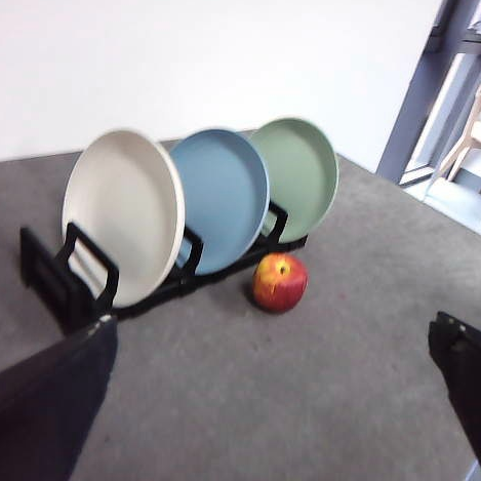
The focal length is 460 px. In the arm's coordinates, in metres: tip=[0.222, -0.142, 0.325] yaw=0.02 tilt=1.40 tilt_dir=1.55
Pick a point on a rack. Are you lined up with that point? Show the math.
Rack: pixel (62, 290)
Spot straight below the gripper: below the picture
Error right in the picture ≈ -0.180 m
Error up in the picture ≈ 0.312 m
Picture right, in the arm's axes = (cos(yaw), sin(yaw)) = (cos(0.02), sin(0.02)) = (1.000, 0.020)
Picture up, in the arm's axes = (-sin(yaw), cos(yaw)) = (-0.020, 1.000)
Move = error right × picture right + error up × picture up = -0.180 × (1.000, 0.020) + 0.312 × (-0.020, 1.000) = (-0.186, 0.308) m
Goal = tip + move = (0.222, -0.142) + (-0.186, 0.308) = (0.036, 0.166) m
Length of the move = √((-0.186)² + 0.308²) = 0.360 m
Lined up (within 0.02 m)? 0.360 ≥ 0.02, so no
